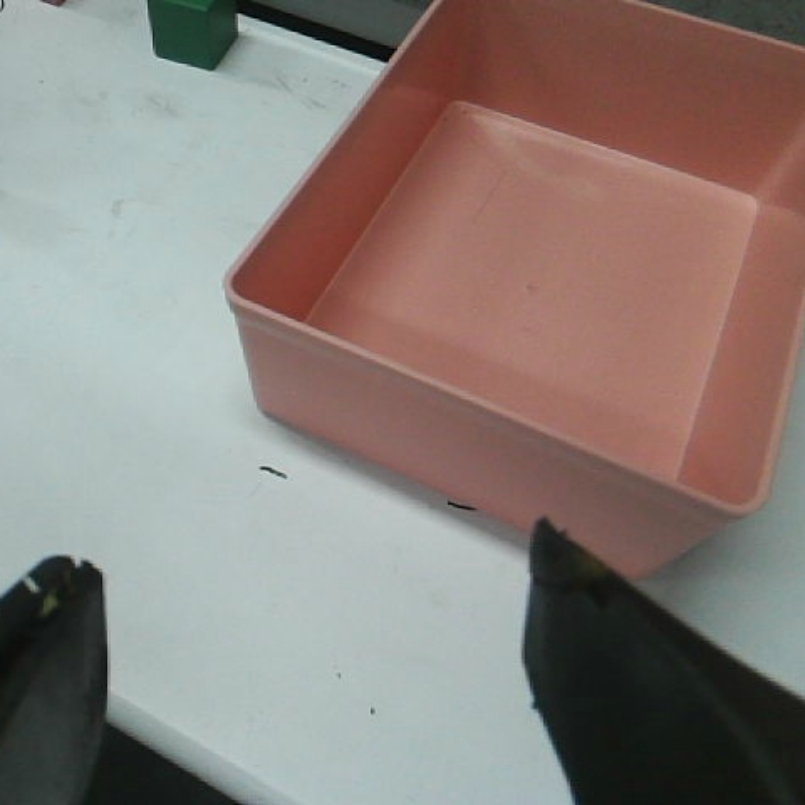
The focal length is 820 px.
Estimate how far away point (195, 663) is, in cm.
37.7
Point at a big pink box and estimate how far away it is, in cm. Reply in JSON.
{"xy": [500, 285], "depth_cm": 50.0}
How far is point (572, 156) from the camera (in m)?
0.565
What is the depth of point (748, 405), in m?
0.376
